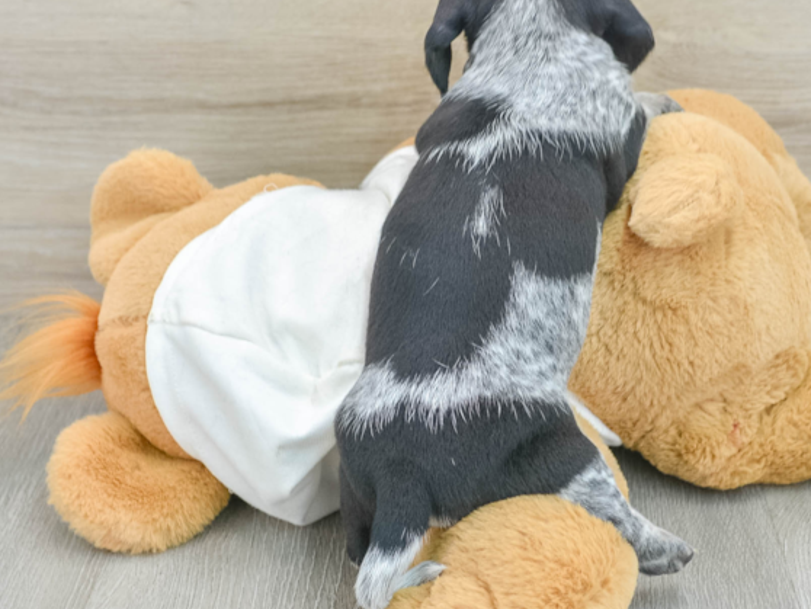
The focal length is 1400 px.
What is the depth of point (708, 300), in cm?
69.9
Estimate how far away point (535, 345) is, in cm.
64.2
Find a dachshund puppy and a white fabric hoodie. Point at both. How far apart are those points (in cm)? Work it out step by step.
Dachshund puppy: at (500, 260), depth ≈ 63.8 cm
White fabric hoodie: at (272, 339), depth ≈ 68.2 cm
Difference in the image plane ≈ 11.8 cm
Depth difference = 68.2 - 63.8 = 4.4 cm
Straight-line distance = sqrt(difference in the image plane^2 + depth difference^2) = sqrt(11.8^2 + 4.4^2) = 12.6 cm
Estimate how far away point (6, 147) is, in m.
0.888
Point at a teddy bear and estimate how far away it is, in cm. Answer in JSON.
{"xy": [635, 381], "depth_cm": 71.7}
